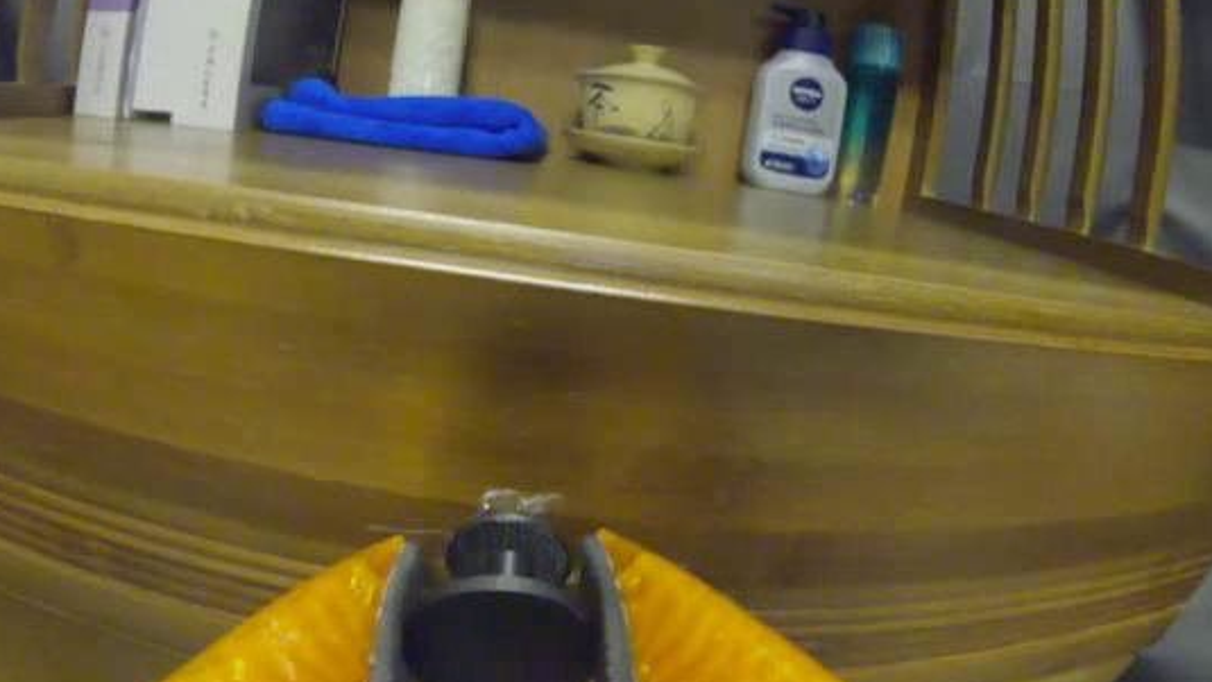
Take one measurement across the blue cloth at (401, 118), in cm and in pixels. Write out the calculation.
True span ≈ 13.9 cm
Opposite edges: (267, 104), (544, 134)
Apparent span = √((544 − 267)² + (134 − 104)²) = 279 px
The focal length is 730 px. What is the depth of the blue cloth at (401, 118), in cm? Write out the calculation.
Distance = focal length × true span / apparent span = 730 × 13.9 / 279 = 36.4 cm
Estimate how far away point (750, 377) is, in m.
0.138
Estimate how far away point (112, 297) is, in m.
0.141
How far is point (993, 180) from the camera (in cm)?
36.7
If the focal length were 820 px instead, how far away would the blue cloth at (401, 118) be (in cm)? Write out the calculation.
Distance = focal length × true span / apparent span = 820 × 13.9 / 279 = 40.9 cm
